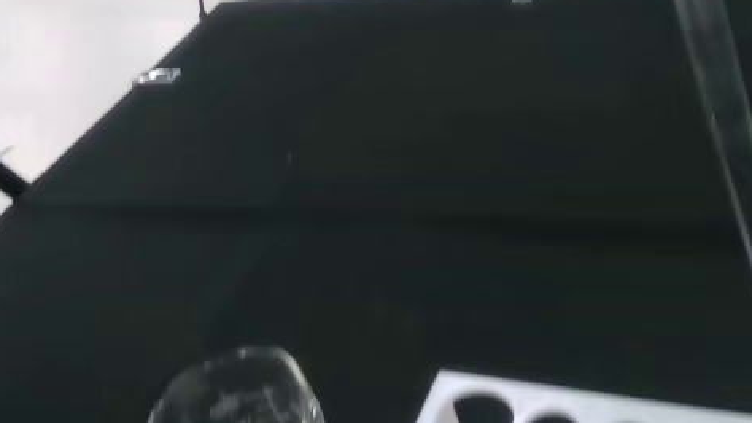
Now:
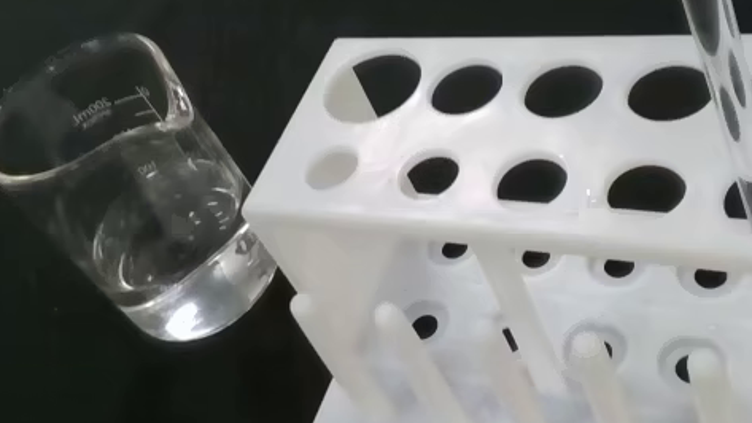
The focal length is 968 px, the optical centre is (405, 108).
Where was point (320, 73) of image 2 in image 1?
[428, 403]
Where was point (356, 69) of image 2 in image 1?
[456, 402]
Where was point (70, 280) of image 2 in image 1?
out of view
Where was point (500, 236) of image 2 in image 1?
out of view
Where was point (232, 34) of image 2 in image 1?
[311, 316]
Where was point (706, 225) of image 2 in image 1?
out of view
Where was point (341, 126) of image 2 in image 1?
out of view
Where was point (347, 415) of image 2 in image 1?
out of view
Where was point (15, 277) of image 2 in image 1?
out of view
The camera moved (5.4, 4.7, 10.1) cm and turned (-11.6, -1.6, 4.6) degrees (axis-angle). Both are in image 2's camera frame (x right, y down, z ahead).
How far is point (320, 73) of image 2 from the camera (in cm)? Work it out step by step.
Same point in image 1: (428, 403)
Lens distortion: small
Corrected for the turn = (428, 403) rotated by (11.6, 1.6, -4.6) degrees = (469, 195)
Shift in x = 469 - 320 = 149 px
Pixels from centre = 469 - 405 = 64 px
Depth = (focal length · move right - pixels from centre · move ahead) / shift = (968 · 5.4 - 64 · 10.1) / 149 = (5227.2 - 646.4) / 149 = 4580.8 / 149 = 30.7 cm
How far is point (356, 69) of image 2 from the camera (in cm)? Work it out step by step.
Same point in image 1: (456, 402)
Lens distortion: small
Corrected for the turn = (456, 402) rotated by (11.6, 1.6, -4.6) degrees = (496, 192)
Shift in x = 496 - 356 = 140 px
Pixels from centre = 496 - 405 = 91 px
Depth = (focal length · move right - pixels from centre · move ahead) / shift = (968 · 5.4 - 91 · 10.1) / 140 = (5227.2 - 919.1) / 140 = 4308.1 / 140 = 30.8 cm
